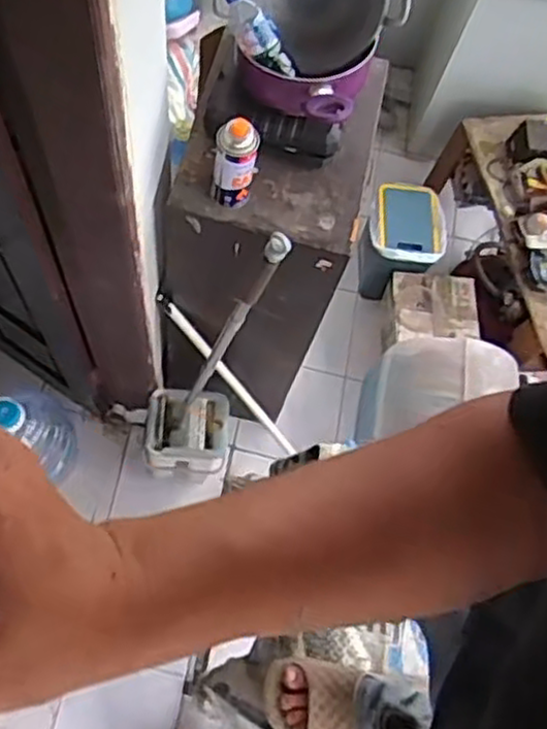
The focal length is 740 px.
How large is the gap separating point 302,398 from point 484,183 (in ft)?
3.057

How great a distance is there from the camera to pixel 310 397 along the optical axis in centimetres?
247.6

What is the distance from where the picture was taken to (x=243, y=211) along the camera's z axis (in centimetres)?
125.5

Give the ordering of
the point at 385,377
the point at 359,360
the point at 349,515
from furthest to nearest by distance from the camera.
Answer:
the point at 359,360, the point at 385,377, the point at 349,515

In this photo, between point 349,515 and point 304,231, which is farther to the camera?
point 304,231

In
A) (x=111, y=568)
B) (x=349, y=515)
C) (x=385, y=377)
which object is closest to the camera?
(x=111, y=568)

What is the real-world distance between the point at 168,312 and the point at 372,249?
33.86 inches

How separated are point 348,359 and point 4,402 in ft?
3.749

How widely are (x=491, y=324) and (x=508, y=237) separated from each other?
0.995ft

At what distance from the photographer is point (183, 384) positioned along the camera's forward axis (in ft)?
6.198

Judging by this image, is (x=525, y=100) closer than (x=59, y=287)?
No

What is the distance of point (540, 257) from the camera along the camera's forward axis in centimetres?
221.1

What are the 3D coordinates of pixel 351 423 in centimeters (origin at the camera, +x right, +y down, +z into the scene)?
(24.7, 17.9, 249.7)

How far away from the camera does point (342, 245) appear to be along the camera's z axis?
1.282 m

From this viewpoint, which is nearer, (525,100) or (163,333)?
(163,333)

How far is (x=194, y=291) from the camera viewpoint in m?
1.540

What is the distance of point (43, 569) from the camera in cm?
23.9

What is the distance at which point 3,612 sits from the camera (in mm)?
232

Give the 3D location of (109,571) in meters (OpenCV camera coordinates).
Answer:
(-0.057, 0.071, 0.271)

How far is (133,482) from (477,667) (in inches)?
69.44

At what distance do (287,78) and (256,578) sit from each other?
1036 millimetres

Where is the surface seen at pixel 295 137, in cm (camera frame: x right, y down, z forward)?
(4.1, -39.9, 127.5)

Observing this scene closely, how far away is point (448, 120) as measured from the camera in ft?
8.907
